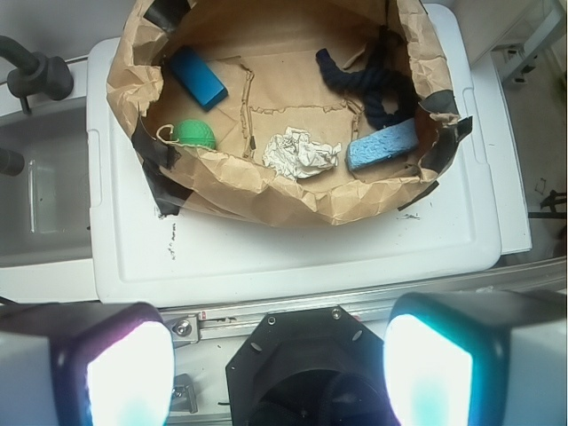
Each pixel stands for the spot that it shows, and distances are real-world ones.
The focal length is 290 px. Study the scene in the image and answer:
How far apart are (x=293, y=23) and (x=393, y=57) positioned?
10.9 centimetres

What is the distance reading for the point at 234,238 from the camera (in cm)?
30.0

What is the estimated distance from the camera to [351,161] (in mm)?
276

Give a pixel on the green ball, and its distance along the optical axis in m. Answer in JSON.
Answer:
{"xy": [194, 134], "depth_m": 0.272}

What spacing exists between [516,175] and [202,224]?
342 mm

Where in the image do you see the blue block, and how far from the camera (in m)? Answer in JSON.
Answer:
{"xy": [198, 77], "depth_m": 0.290}

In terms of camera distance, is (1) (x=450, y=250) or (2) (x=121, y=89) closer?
(2) (x=121, y=89)

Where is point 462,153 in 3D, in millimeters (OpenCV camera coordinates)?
(205, -68, 300)

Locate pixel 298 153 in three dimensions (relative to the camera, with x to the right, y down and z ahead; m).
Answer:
(0.027, -0.060, 0.275)

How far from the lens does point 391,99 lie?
29.1cm

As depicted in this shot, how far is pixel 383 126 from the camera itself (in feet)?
0.954

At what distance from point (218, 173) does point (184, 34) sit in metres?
0.187

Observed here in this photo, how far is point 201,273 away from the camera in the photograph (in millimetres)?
299

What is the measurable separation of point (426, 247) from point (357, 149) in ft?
0.406

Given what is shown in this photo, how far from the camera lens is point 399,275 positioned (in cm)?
29.2

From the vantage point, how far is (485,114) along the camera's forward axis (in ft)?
0.993

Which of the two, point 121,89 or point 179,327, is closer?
point 121,89

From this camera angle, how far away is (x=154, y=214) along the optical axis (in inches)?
12.02
